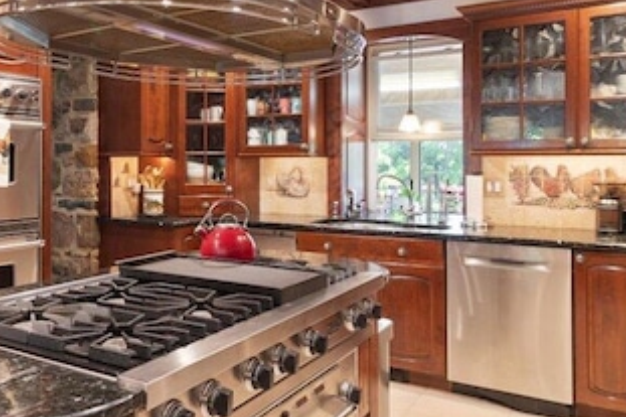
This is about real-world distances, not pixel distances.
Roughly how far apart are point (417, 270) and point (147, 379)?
2.89m

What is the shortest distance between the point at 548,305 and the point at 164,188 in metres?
2.71

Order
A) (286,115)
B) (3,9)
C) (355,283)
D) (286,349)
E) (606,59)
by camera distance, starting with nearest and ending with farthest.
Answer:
(3,9) → (286,349) → (355,283) → (606,59) → (286,115)

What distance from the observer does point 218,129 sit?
4809 millimetres

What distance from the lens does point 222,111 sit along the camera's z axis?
477 centimetres

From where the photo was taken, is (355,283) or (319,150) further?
(319,150)

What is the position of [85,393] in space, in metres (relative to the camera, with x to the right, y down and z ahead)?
(-0.42, 0.34, 1.12)

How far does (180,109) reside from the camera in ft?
15.2

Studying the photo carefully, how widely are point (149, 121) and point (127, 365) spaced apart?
11.2 ft

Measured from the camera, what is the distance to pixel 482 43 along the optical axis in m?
4.19

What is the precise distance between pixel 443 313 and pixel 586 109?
57.2 inches

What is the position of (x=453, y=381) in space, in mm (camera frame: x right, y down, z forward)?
(802, 1017, 3929)

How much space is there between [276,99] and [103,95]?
1.32 m

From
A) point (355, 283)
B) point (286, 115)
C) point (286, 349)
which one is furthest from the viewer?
point (286, 115)

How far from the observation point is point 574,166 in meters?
4.22

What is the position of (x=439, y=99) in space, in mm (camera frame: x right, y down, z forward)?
(888, -795, 4696)

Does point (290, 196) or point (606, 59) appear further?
point (290, 196)

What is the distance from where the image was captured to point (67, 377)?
1.20m

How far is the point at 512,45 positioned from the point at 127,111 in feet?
8.61

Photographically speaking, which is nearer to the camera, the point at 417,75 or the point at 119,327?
the point at 119,327

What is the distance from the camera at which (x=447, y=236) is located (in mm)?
3808

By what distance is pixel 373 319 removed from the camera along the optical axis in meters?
2.41

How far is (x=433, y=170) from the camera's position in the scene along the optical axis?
473 centimetres
